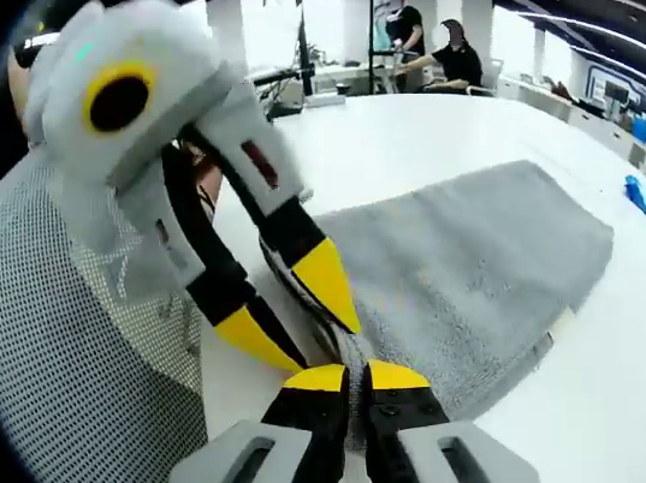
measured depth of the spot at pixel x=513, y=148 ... 35 cm.
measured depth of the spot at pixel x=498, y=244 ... 18 cm.
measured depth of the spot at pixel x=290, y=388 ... 8 cm.
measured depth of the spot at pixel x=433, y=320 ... 14 cm.
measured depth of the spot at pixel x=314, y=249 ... 11 cm.
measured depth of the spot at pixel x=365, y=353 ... 12 cm.
